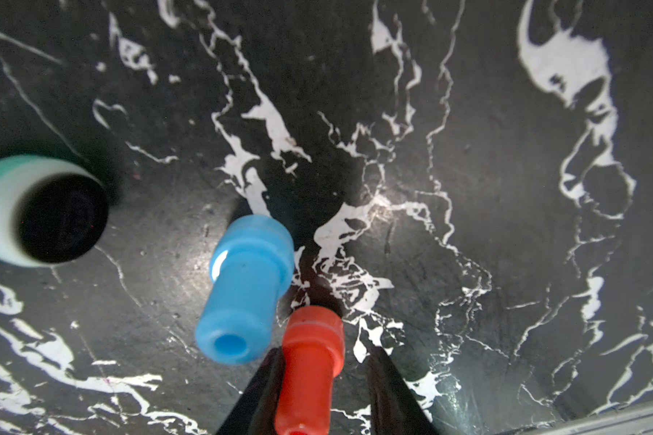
Where the teal stamp @ x=46, y=210 is the reference, is the red stamp @ x=310, y=361 right or left of it in the photo?
A) left B) right
B

Looking at this image, would you say the blue stamp @ x=246, y=290 sits more than 3 cm from the gripper's fingertips in a direct line?
A) No B) Yes
B

In the picture, does the path from the teal stamp @ x=46, y=210 to the red stamp @ x=310, y=361 go down or up?
A) down B) up
A

